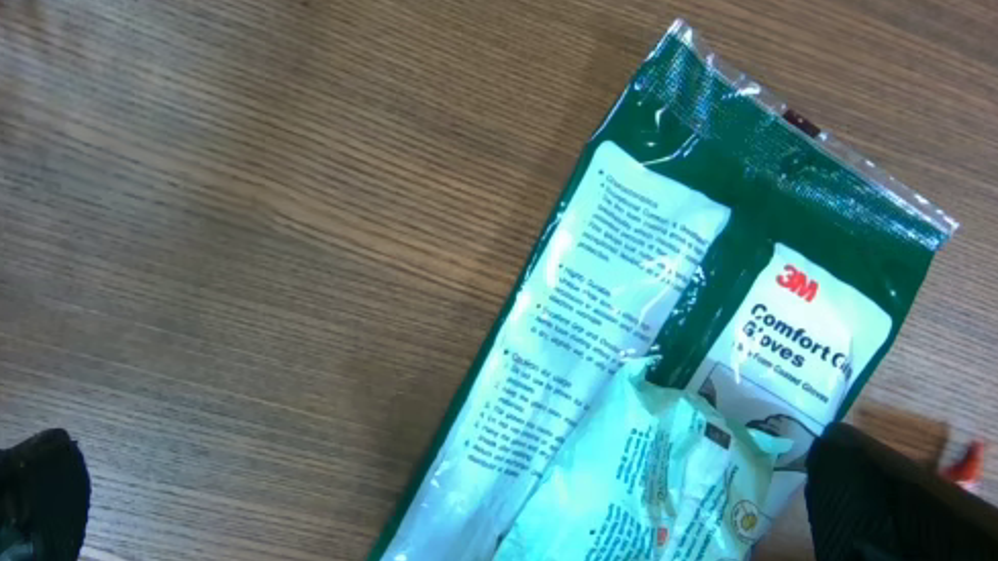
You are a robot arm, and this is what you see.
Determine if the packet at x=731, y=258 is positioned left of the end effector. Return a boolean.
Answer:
false
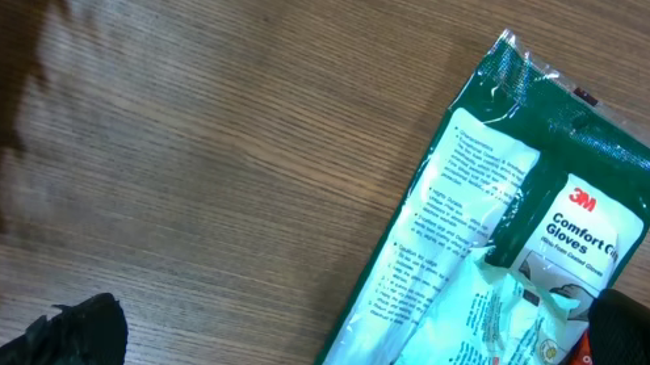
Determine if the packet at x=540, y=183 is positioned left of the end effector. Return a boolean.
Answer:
false
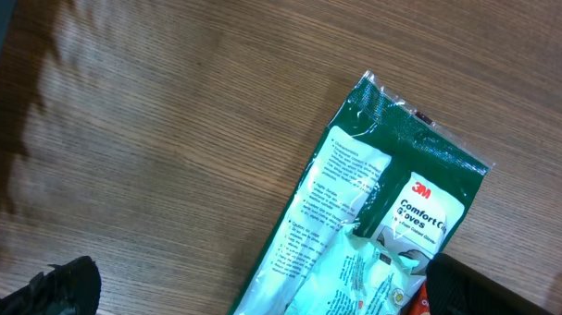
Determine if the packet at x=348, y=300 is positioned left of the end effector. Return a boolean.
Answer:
false
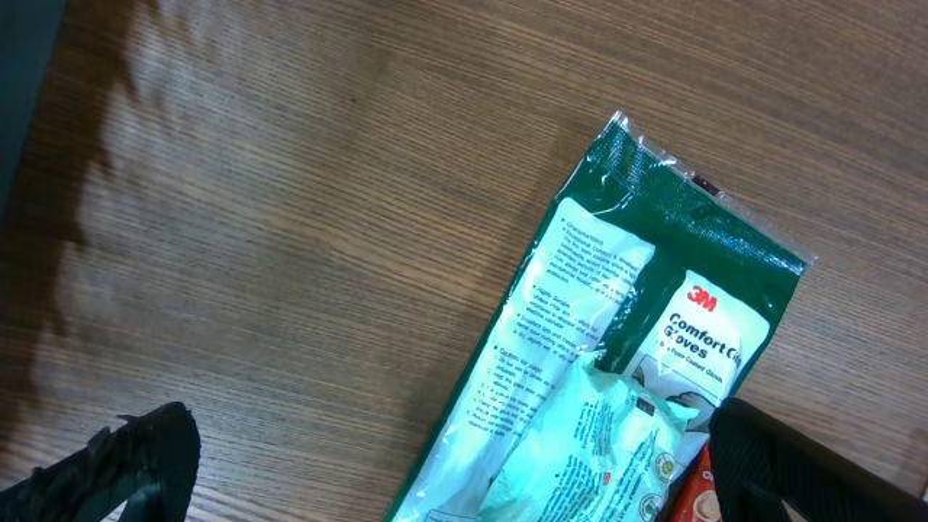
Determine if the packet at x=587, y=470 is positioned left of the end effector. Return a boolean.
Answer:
false
